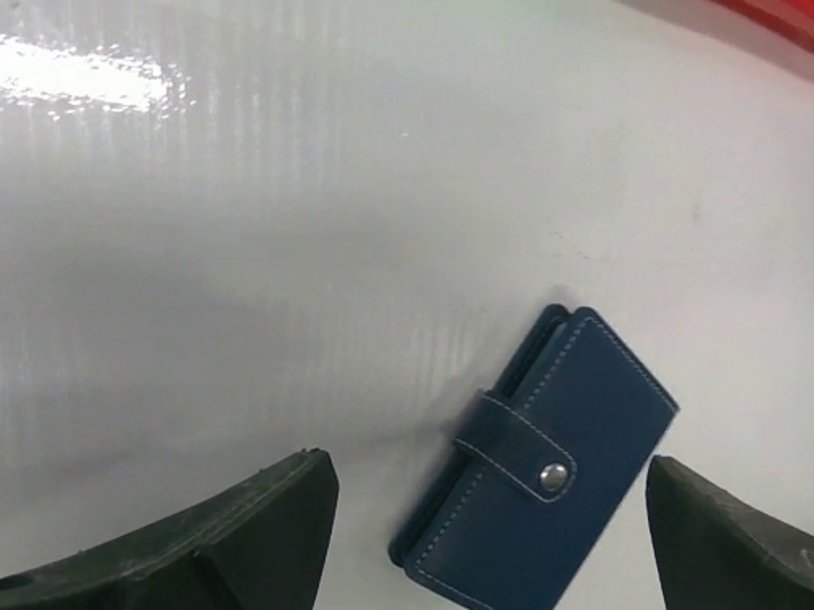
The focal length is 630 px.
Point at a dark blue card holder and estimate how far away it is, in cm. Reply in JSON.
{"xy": [552, 447], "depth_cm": 20.7}
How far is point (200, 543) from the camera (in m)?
0.089
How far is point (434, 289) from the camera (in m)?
0.193
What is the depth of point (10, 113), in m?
0.130
